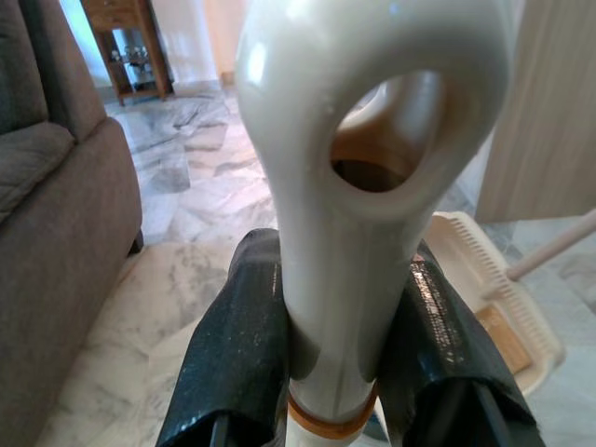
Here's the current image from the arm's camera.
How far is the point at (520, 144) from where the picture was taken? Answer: Close to 107.6 cm.
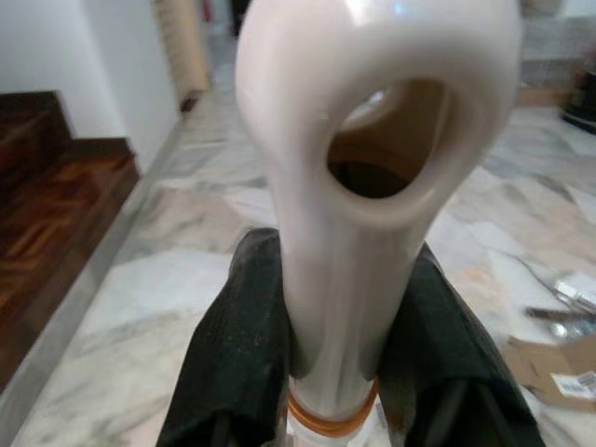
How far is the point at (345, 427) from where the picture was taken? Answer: Close to 9.3 cm.
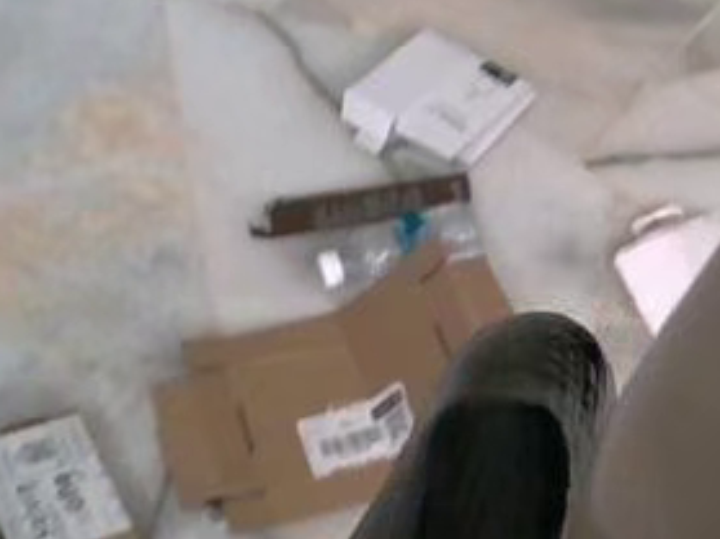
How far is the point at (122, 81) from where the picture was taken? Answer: Close to 92.1 cm.
